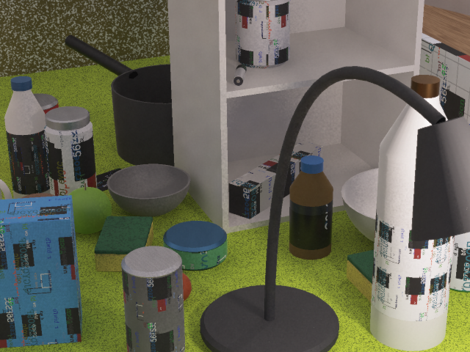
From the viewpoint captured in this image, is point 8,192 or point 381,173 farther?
point 8,192

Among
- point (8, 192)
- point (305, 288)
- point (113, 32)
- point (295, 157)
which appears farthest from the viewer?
point (113, 32)

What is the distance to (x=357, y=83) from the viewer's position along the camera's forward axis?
157.0cm

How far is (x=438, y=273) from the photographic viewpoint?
3.575 feet

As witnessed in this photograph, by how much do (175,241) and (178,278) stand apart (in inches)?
8.88

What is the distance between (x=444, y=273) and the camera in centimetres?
109.7

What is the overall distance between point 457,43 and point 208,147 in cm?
307.5

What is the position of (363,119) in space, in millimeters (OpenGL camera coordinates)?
(204, 89, -1571)

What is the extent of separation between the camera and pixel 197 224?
52.74 inches

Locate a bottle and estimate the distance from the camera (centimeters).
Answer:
(26, 141), 144.2 centimeters

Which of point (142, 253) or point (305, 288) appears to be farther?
point (305, 288)

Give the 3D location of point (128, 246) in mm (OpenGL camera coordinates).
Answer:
(-139, -92, -1289)

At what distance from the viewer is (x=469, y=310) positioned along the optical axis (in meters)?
1.20

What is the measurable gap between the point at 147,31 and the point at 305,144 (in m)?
0.69

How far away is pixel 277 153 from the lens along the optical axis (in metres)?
1.62

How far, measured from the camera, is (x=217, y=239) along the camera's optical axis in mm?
1301

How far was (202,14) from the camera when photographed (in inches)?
51.80

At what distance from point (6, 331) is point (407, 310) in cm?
45.5

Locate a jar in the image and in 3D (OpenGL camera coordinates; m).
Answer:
(70,149), at (-0.234, 0.037, -1.404)
